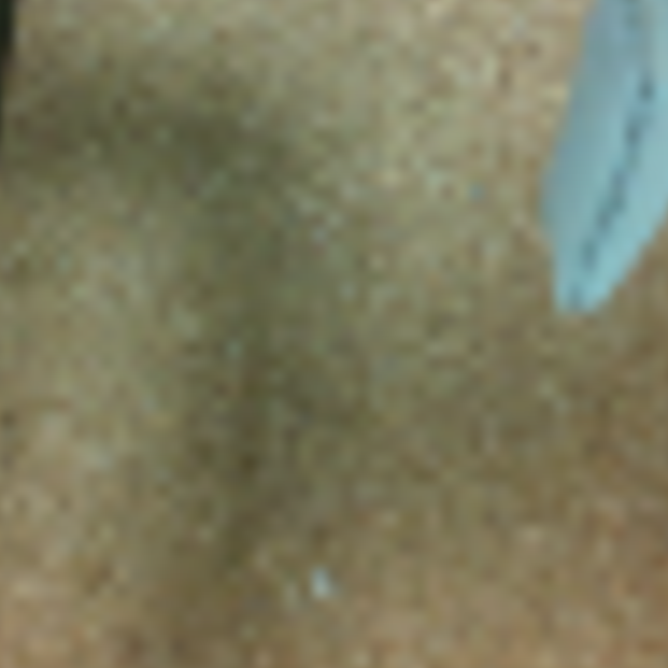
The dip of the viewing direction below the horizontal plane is 68 deg.
